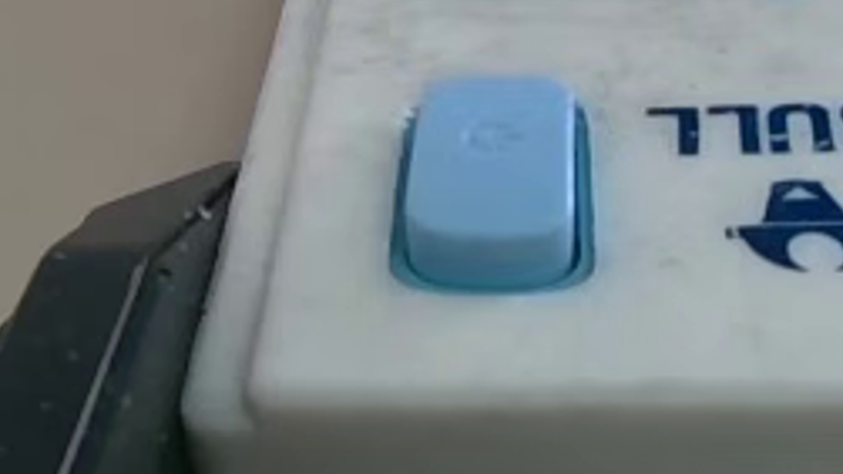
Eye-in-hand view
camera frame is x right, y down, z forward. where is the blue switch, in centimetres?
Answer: 0.0, 0.6, 8.2
